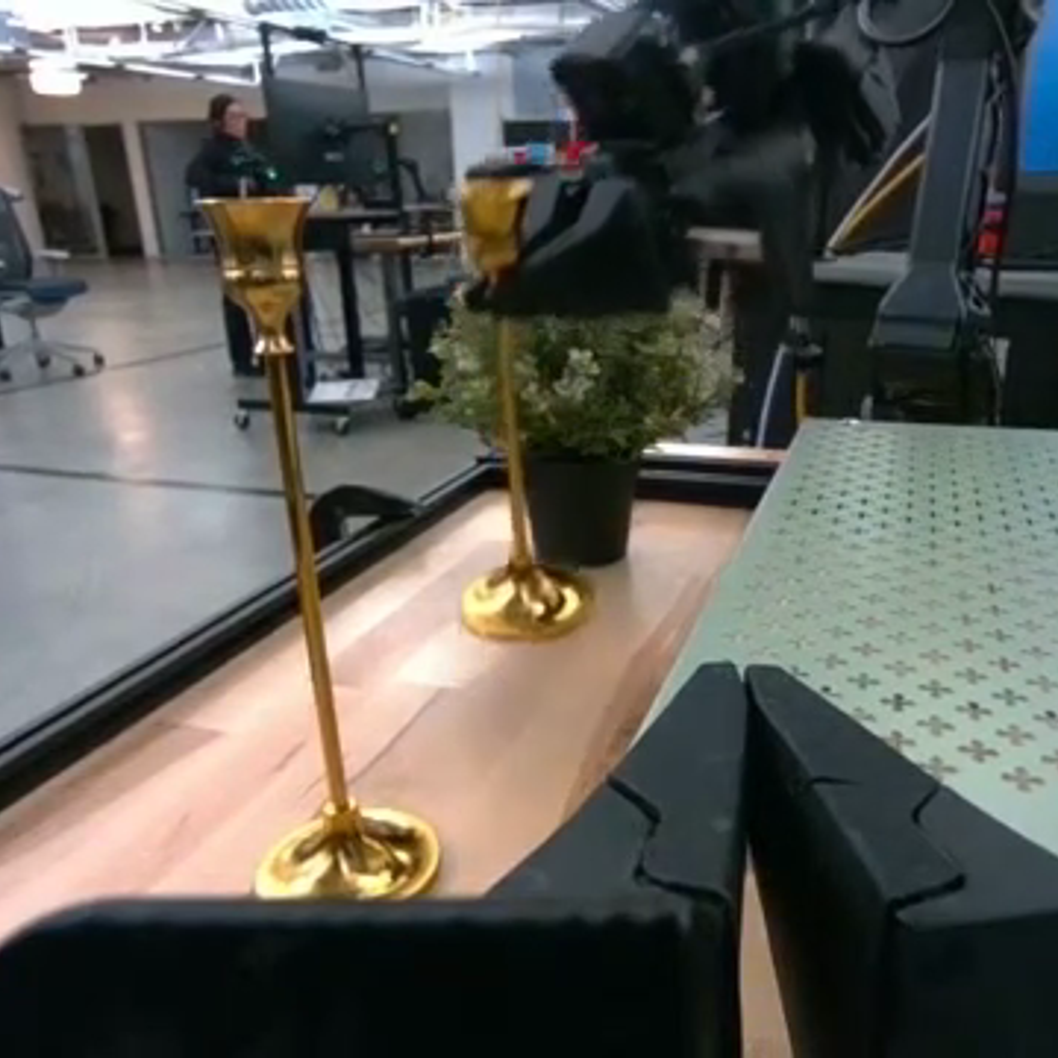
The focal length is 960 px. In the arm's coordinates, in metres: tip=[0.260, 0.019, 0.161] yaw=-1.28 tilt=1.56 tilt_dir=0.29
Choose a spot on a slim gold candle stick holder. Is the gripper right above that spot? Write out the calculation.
Slim gold candle stick holder: pixel (360, 853)
Going straight down, the gripper lands: below the picture
Error right in the picture ≈ -0.126 m
Error up in the picture ≈ 0.202 m
Picture right, in the arm's axes = (cos(yaw), sin(yaw)) = (cos(-1.28), sin(-1.28)) = (0.287, -0.958)
Picture up, in the arm's axes = (-sin(yaw), cos(yaw)) = (0.958, 0.287)
Move = error right * picture right + error up * picture up = -0.126 * (0.287, -0.958) + 0.202 * (0.958, 0.287) = (0.157, 0.179) m
Target = tip + move = (0.260, 0.019) + (0.157, 0.179) = (0.417, 0.198) m
Length of the move = sqrt(0.157^2 + 0.179^2) = 0.238 m
Lined up (within 0.02 m)? 0.238 >= 0.02, so no
